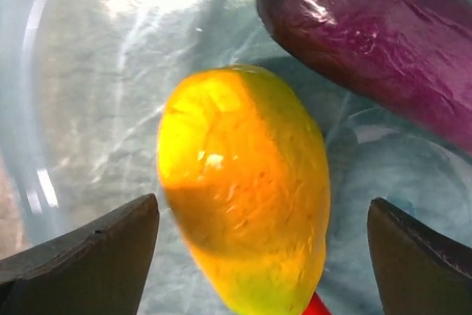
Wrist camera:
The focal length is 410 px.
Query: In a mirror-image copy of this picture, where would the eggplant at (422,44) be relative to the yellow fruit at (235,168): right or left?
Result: left
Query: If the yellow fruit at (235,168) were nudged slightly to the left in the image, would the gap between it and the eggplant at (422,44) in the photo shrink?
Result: no
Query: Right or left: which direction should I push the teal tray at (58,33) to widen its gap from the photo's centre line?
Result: left
